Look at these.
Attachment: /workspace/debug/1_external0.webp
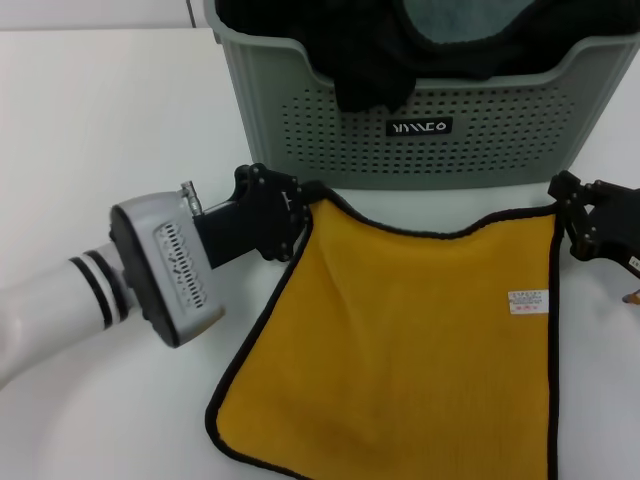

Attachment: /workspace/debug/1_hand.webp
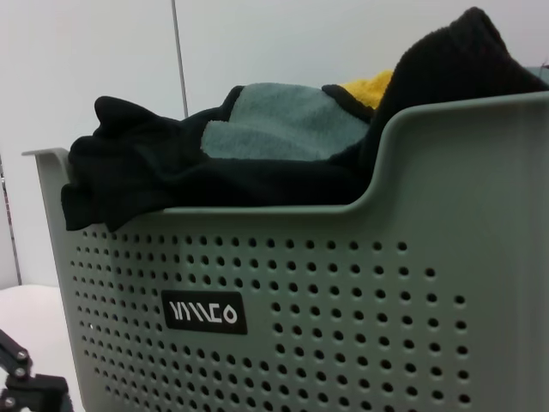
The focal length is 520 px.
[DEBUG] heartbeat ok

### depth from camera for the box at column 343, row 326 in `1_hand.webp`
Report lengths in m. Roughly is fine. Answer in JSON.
{"estimate_m": 0.23}

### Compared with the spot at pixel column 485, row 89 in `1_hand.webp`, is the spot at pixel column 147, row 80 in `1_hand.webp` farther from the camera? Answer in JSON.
{"estimate": true}

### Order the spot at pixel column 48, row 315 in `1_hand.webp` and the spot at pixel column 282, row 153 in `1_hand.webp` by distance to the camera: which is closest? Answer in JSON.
{"estimate": "spot at pixel column 282, row 153 in `1_hand.webp`"}

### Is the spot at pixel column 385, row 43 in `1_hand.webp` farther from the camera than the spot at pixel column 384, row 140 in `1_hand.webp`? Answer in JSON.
{"estimate": true}

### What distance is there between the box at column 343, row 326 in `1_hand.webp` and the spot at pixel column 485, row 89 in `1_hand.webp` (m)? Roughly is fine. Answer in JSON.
{"estimate_m": 0.11}

